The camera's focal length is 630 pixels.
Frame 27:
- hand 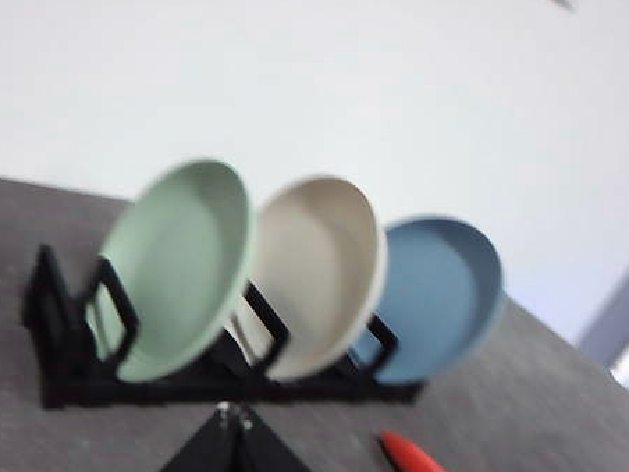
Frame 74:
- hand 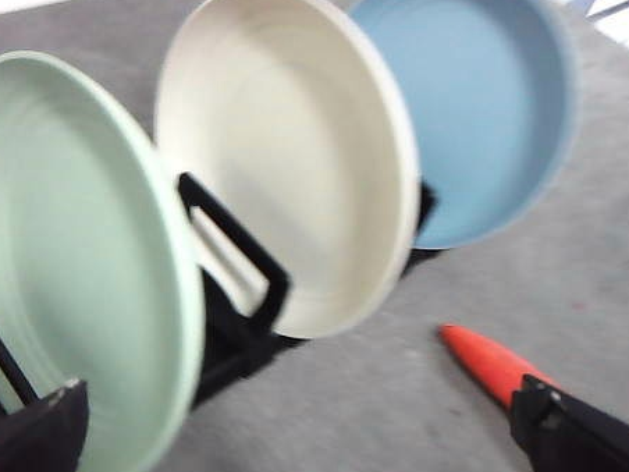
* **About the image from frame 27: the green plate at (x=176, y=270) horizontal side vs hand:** left
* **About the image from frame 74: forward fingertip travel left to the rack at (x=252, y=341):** 24.2 centimeters
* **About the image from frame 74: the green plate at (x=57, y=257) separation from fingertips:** 24.4 centimeters
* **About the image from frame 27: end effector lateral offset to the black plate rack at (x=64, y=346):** left: 12.2 centimeters
